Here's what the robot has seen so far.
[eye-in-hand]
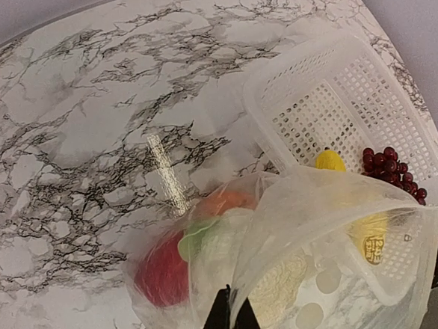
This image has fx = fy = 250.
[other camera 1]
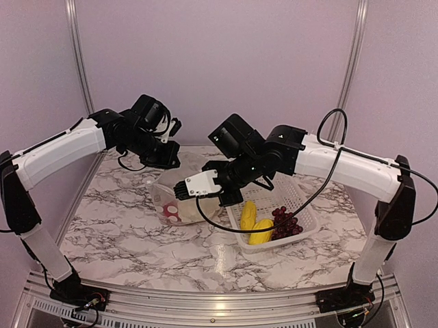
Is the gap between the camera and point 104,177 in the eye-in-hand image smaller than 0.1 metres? no
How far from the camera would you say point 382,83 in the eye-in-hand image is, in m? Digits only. 0.336
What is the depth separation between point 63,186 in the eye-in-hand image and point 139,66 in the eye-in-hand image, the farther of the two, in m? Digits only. 0.057
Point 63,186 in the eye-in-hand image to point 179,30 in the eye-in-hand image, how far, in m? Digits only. 0.293
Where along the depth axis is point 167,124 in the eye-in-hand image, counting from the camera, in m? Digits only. 0.333
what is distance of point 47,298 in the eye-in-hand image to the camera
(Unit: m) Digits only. 0.247
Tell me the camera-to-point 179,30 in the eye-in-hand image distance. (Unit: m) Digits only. 0.370
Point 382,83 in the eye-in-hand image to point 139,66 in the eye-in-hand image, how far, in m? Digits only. 0.381
